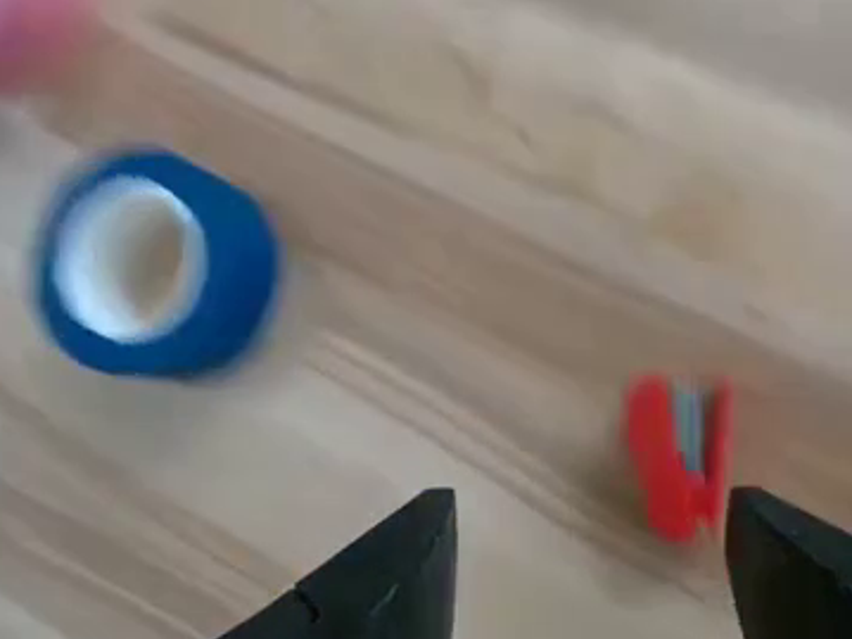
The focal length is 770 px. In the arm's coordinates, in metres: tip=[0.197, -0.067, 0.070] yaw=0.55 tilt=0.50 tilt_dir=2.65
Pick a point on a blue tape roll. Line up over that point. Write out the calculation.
Blue tape roll: at (160, 267)
Where the gripper would land: (661, 481)
Gap right in the picture ≈ -0.149 m
Gap up in the picture ≈ 0.062 m
Picture right, in the arm's axes = (cos(yaw), sin(yaw)) = (cos(0.55), sin(0.55)) = (0.853, 0.523)
Picture up, in the arm's axes = (-sin(yaw), cos(yaw)) = (-0.523, 0.853)
Move = gap right × picture right + gap up × picture up = -0.149 × (0.853, 0.523) + 0.062 × (-0.523, 0.853) = (-0.160, -0.025) m
Goal = tip + move = (0.197, -0.067) + (-0.160, -0.025) = (0.037, -0.092) m
Length of the move = √((-0.160)² + (-0.025)²) = 0.162 m
Already lined up (within 0.02 m)? 0.162 ≥ 0.02, so no
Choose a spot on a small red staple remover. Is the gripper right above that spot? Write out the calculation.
Small red staple remover: at (675, 409)
Where the gripper would land: (661, 481)
Gap right in the picture ≈ 0.003 m
Gap up in the picture ≈ 0.018 m
Picture right, in the arm's axes = (cos(yaw), sin(yaw)) = (cos(0.55), sin(0.55)) = (0.853, 0.523)
Picture up, in the arm's axes = (-sin(yaw), cos(yaw)) = (-0.523, 0.853)
Move = gap right × picture right + gap up × picture up = 0.003 × (0.853, 0.523) + 0.018 × (-0.523, 0.853) = (-0.007, 0.017) m
Goal = tip + move = (0.197, -0.067) + (-0.007, 0.017) = (0.190, -0.050) m
Length of the move = √((-0.007)² + 0.017²) = 0.018 m
Lined up (within 0.02 m)? 0.018 < 0.02, so yes
